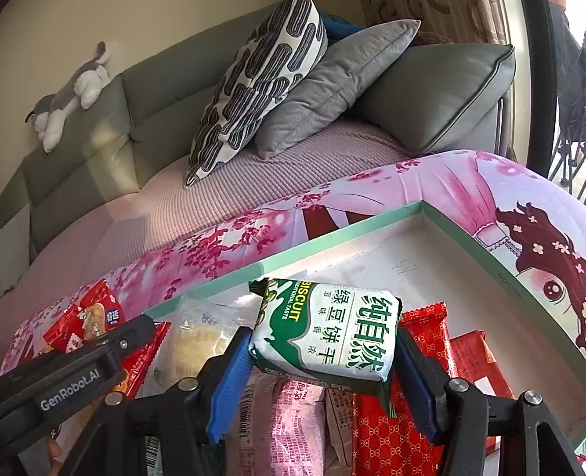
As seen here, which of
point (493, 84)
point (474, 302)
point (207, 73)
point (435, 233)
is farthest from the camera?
point (207, 73)

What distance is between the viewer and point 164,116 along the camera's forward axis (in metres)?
0.824

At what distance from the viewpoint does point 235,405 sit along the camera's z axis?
0.080m

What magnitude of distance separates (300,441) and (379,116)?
504 millimetres

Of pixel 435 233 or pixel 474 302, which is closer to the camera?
pixel 474 302

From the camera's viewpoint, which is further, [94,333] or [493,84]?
[493,84]

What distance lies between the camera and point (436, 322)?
4.92 inches

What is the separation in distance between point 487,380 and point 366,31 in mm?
567

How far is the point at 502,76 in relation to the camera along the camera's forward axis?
298 millimetres

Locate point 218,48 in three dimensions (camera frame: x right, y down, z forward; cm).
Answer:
(-28.6, -69.6, 78.4)

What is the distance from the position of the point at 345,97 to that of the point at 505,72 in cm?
30.8

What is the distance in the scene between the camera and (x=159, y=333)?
17.2cm

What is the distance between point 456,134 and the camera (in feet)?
1.179

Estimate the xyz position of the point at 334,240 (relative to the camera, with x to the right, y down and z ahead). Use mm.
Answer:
(35, 2, 228)

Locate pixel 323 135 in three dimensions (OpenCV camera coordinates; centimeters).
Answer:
(5.5, -19.6, 48.4)

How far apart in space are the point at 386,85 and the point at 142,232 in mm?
520

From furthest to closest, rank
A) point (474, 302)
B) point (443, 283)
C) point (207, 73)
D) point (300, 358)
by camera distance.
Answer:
point (207, 73) → point (443, 283) → point (474, 302) → point (300, 358)

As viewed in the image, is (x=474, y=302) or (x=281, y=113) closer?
(x=474, y=302)

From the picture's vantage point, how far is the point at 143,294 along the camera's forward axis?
0.967ft

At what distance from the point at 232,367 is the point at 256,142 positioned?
1.547ft

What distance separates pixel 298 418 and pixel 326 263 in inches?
5.61

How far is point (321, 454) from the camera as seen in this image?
96 mm

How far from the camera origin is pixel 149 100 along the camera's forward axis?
32.97 inches
